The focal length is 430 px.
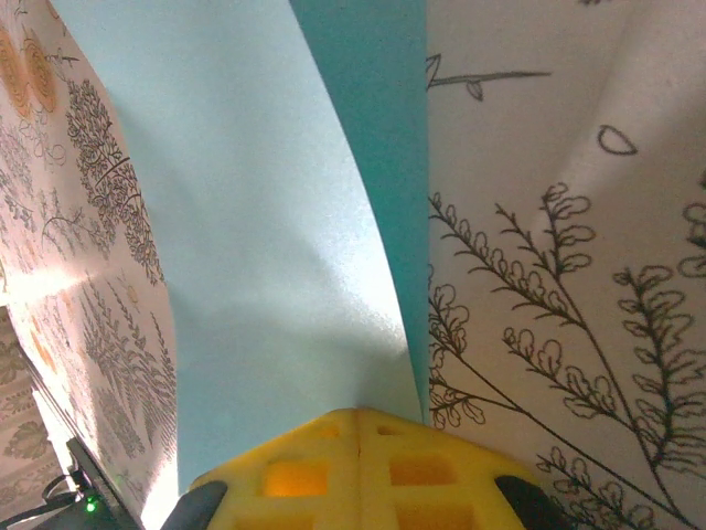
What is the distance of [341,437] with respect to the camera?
0.250ft

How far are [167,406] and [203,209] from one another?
123 mm

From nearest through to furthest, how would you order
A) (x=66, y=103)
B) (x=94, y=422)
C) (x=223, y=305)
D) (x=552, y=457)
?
(x=552, y=457) → (x=223, y=305) → (x=66, y=103) → (x=94, y=422)

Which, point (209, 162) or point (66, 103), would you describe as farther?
point (66, 103)

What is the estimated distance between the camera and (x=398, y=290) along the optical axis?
72 mm

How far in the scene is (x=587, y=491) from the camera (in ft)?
0.201

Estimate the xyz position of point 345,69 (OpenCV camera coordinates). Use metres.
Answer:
(-0.002, -0.029, 0.064)

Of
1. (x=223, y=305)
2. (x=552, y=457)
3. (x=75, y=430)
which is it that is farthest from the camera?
(x=75, y=430)

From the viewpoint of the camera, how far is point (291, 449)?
2.83 inches

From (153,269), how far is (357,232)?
0.102 meters

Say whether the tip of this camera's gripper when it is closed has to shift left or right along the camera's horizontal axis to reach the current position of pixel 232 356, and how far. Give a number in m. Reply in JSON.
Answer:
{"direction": "left", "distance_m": 0.036}

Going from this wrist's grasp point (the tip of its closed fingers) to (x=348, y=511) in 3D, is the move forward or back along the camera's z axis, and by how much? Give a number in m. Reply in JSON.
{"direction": "back", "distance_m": 0.038}

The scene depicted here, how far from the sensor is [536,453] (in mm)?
65

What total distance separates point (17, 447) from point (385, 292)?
78.1cm

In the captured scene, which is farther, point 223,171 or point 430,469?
point 223,171

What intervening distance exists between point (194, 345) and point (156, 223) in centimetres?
4.0

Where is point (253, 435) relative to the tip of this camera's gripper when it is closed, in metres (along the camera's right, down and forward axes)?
(-0.032, 0.016, 0.035)

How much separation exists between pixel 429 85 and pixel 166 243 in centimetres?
10.0

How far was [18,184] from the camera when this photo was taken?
0.252 m

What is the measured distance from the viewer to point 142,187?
5.02 inches

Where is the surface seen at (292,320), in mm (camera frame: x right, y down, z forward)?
(-14, 12, 95)

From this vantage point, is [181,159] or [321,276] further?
[181,159]

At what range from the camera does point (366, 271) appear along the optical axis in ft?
0.244

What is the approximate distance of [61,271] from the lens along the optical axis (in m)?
0.246

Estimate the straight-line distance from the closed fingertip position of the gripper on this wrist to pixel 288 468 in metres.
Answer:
0.026

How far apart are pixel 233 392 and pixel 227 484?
70mm

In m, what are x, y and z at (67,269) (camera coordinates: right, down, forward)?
(-0.158, 0.003, 0.234)
